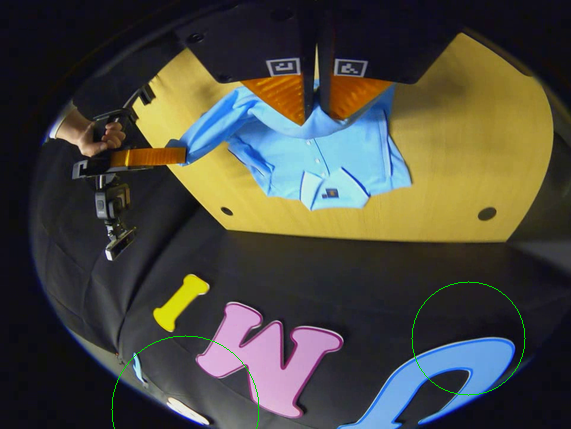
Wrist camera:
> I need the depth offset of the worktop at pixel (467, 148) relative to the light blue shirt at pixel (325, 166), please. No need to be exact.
-7 in
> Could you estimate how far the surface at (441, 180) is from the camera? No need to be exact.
11 in
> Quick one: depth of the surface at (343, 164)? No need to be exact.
14 in
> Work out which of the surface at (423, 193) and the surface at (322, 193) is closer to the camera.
the surface at (423, 193)
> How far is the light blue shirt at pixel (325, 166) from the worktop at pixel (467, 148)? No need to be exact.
12 in
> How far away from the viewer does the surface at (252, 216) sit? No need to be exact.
27 in
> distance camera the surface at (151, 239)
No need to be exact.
32 in
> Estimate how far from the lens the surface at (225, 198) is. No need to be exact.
25 in
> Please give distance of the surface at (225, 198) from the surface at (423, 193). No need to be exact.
23 in
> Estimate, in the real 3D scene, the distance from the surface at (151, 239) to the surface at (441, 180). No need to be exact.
46 in
